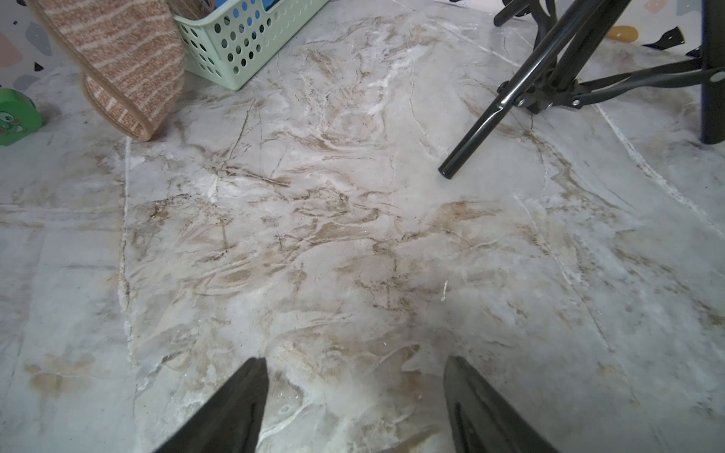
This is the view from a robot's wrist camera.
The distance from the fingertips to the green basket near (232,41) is 0.345 meters.
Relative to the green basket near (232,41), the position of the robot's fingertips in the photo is lower.
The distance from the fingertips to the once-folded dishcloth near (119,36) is 0.344 meters.
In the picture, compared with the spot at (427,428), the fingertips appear higher.
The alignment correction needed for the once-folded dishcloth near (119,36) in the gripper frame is 0.227 meters to the left and 0.129 meters up.
